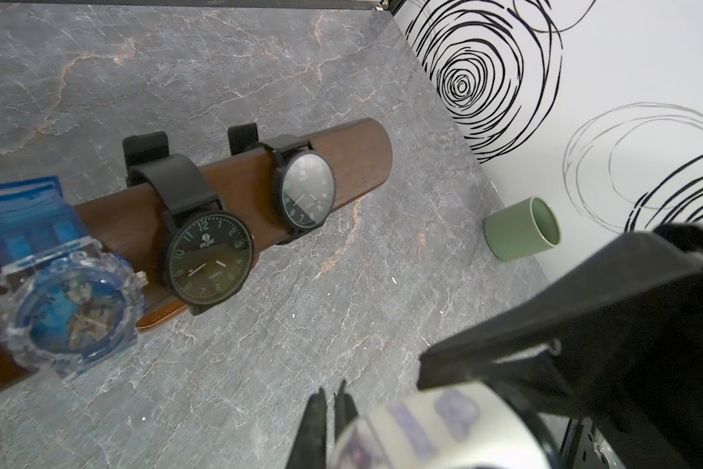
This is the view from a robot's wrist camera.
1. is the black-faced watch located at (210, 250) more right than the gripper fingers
No
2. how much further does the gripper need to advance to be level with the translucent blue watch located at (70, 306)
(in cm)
2.0 cm
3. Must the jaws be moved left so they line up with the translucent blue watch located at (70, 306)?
Yes
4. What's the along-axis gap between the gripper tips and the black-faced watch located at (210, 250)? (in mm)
57 mm
